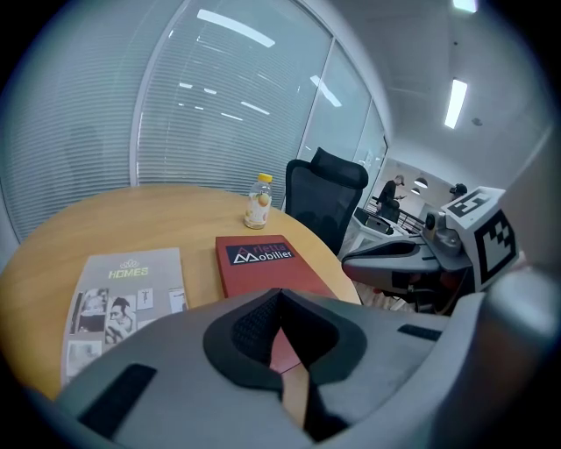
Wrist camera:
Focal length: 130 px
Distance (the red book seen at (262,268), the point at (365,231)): 82.4 cm
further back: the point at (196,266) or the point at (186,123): The point at (186,123)
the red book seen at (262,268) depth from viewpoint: 21.9 cm
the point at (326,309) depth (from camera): 6.5 cm
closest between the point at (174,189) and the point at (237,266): The point at (237,266)
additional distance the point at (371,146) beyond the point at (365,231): 101.8 cm
